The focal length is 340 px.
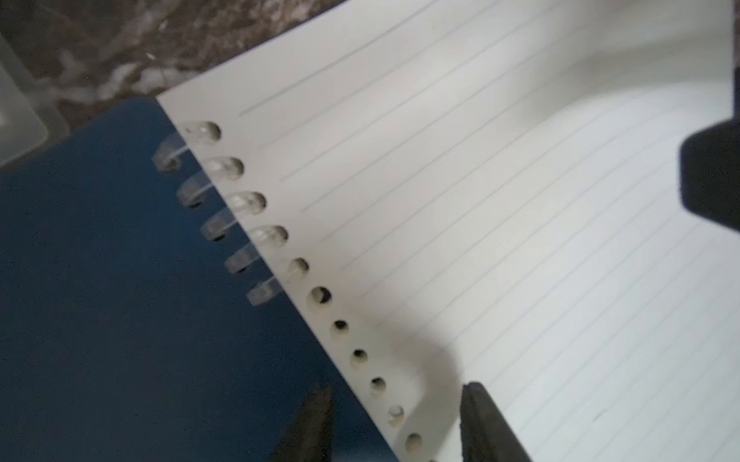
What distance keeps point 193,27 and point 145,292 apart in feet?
0.221

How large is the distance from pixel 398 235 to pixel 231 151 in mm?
50

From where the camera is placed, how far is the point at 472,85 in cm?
9.7

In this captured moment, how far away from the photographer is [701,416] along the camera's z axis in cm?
12.1

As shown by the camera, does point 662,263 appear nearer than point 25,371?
No

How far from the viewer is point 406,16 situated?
9.7 cm

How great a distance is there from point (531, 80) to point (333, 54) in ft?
0.197

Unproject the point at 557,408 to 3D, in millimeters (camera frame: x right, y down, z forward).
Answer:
(61, 53, 109)

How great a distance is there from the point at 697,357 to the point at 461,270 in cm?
10.1

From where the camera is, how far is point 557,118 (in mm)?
101

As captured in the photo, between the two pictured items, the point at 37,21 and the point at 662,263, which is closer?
the point at 37,21

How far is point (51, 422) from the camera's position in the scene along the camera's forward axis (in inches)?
3.68

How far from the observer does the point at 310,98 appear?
93 millimetres

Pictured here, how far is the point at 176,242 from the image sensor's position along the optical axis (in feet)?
0.308

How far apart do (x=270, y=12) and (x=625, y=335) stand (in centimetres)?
14.8

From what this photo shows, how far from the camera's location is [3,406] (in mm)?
91

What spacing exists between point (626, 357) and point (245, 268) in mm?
126

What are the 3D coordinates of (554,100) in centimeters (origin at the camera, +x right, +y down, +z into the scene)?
(5.8, -3.9, 10.1)

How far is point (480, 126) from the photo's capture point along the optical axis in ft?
0.321

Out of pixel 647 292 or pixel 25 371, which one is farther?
pixel 647 292

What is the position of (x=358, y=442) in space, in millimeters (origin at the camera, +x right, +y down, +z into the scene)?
(-3, 57, 103)
